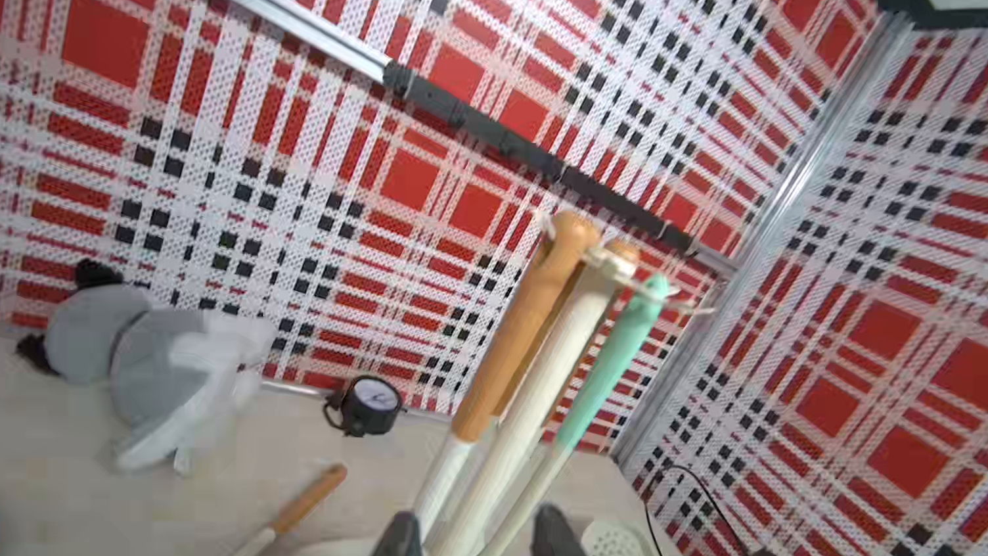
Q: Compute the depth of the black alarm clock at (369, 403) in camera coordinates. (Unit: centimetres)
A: roughly 66.9 cm
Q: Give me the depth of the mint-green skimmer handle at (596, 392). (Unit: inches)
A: roughly 10.0 in
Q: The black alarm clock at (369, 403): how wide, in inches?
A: roughly 3.9 in
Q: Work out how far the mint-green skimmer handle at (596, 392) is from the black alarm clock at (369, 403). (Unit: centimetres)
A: roughly 48.7 cm
